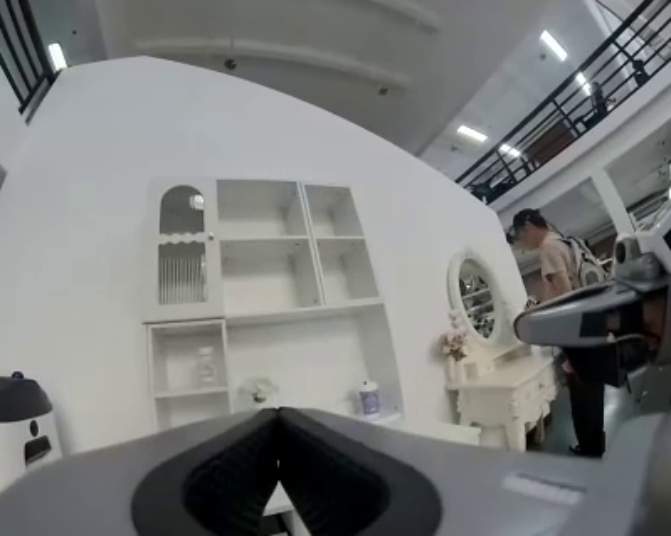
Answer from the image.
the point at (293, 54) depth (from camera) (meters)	3.7
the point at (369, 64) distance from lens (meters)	4.1
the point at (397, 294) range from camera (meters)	1.5
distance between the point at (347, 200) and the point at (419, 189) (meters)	1.0
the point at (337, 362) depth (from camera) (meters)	1.2
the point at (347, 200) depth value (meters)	1.4
